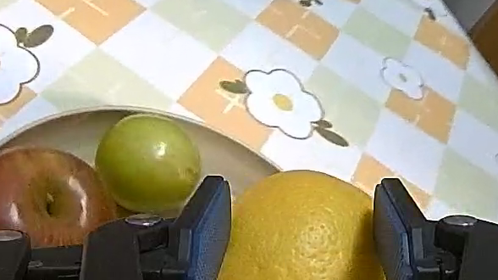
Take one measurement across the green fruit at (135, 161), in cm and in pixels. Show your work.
Actual size ≈ 4.7 cm
Edge pixels: (96, 156), (201, 171)
Size in the image = sqrt((201 - 96)^2 + (171 - 156)^2) = 106 px
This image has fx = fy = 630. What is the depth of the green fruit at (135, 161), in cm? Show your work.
Depth = focal length * actual size / size in the image = 630 * 4.7 / 106 = 27.9 cm
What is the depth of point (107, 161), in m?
0.26
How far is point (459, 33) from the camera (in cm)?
59.2
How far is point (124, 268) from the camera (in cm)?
8.8
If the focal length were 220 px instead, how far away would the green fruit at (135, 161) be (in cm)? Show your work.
Depth = focal length * actual size / size in the image = 220 * 4.7 / 106 = 9.8 cm
